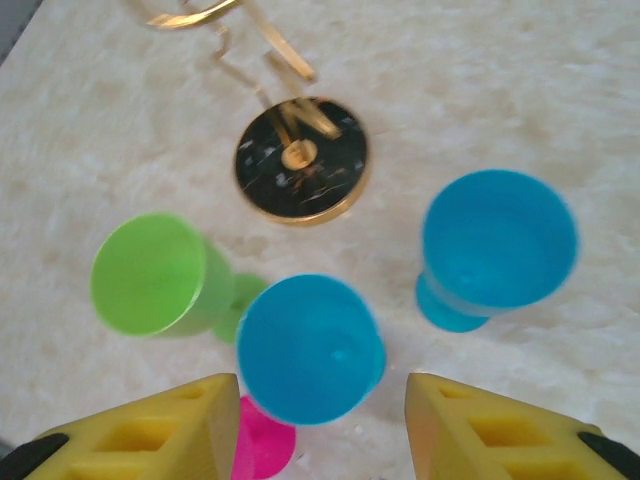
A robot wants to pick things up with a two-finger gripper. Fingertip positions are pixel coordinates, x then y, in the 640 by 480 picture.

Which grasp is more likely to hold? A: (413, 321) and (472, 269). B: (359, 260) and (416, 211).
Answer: A

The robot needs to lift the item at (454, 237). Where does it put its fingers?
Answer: [[417, 246], [515, 320]]

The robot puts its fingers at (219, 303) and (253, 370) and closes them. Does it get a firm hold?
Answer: No

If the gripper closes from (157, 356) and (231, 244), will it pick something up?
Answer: Yes

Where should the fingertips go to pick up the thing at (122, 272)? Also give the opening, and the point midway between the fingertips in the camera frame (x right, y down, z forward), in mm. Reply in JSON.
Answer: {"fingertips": [[157, 354], [227, 241]], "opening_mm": 90, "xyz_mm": [-88, 36, 274]}

